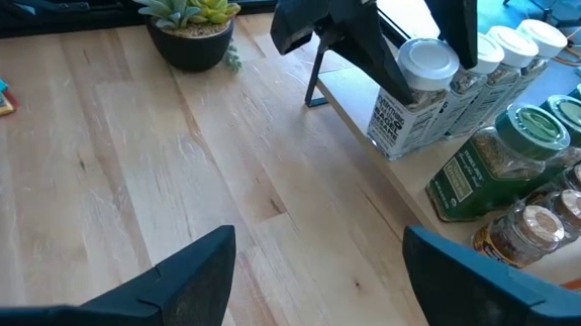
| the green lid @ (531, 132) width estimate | 4 centimeters |
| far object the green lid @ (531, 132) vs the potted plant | the potted plant |
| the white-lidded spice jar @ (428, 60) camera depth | 24 centimeters |
